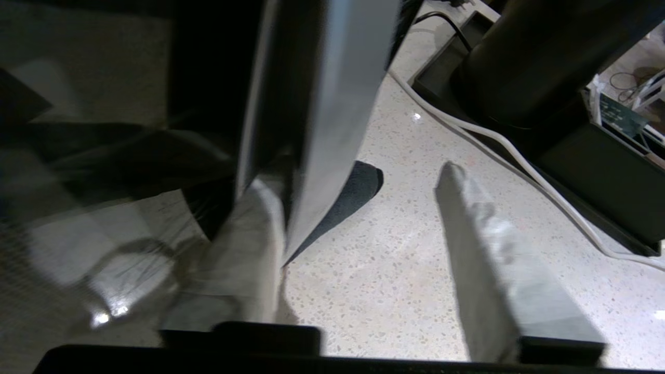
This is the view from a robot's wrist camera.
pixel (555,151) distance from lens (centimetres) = 37
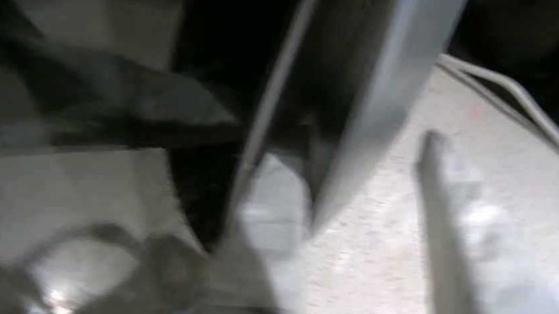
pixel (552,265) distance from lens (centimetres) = 33
